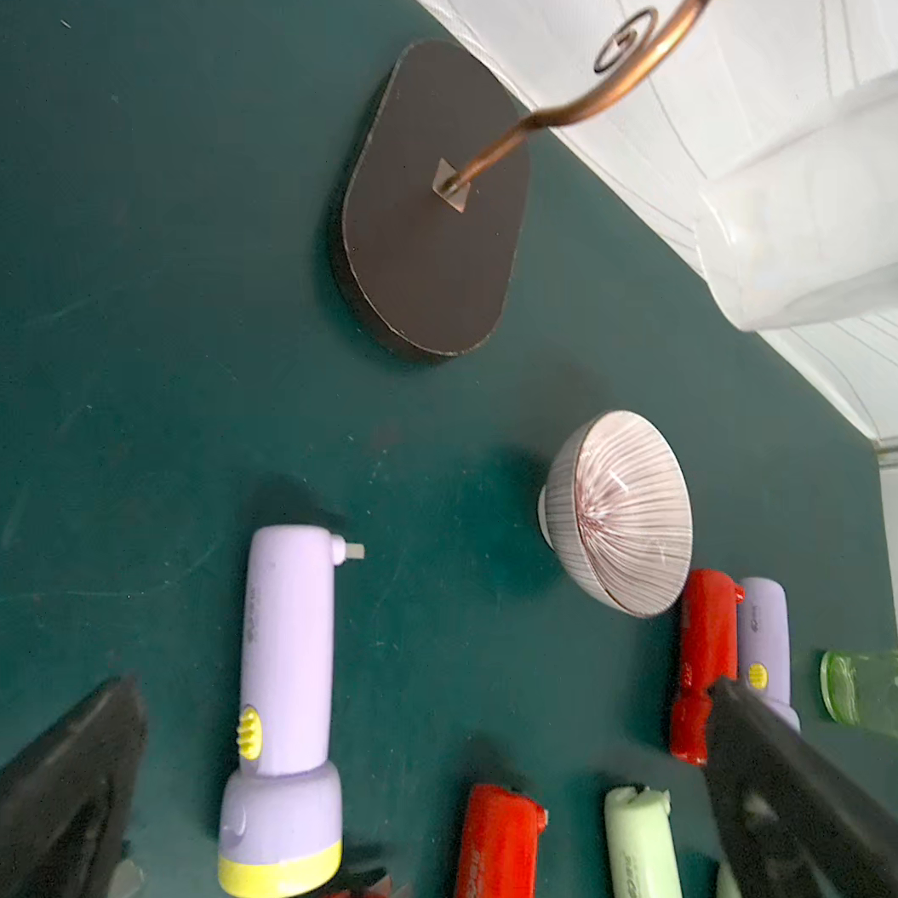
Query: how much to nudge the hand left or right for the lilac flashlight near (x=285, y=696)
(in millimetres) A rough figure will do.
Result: left: 54 mm
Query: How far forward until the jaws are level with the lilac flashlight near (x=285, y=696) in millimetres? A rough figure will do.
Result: approximately 85 mm
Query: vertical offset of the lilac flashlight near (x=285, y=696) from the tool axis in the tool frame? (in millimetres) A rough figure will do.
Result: down: 110 mm
